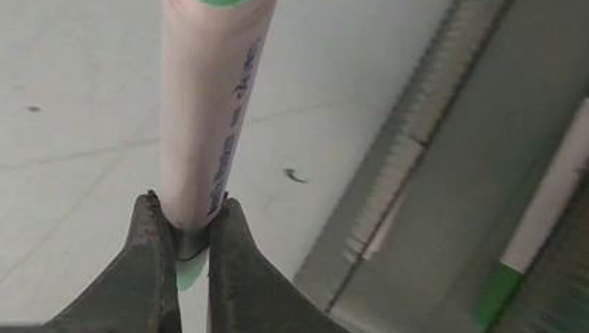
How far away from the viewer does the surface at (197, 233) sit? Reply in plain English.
I'd say 11.6 centimetres.
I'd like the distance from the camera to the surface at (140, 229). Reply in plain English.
Roughly 11.8 centimetres.
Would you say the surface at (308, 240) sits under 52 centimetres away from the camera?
Yes.
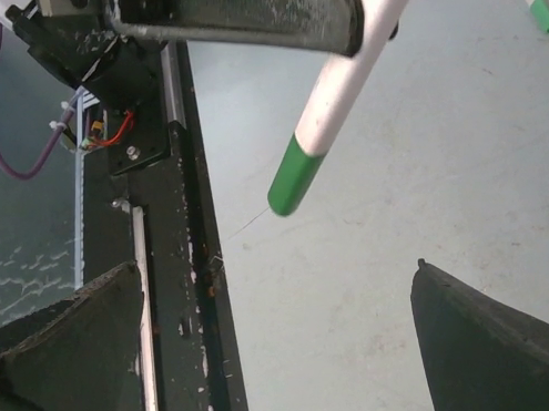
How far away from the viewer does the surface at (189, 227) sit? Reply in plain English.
I'd say 44.1 centimetres.
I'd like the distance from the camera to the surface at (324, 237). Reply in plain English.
Roughly 38.6 centimetres.
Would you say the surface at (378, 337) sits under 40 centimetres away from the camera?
Yes.
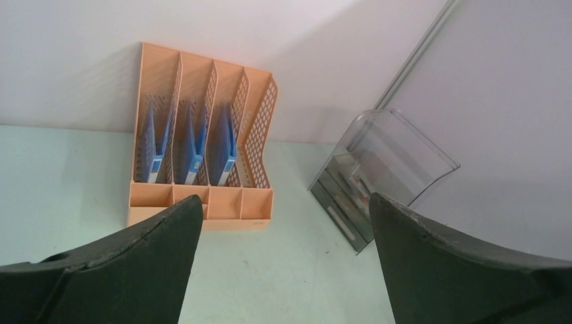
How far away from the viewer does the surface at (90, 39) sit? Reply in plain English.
I'd say 61.1 centimetres.
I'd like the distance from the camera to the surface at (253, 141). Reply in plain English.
Roughly 86.8 centimetres.
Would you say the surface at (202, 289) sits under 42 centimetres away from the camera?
No.
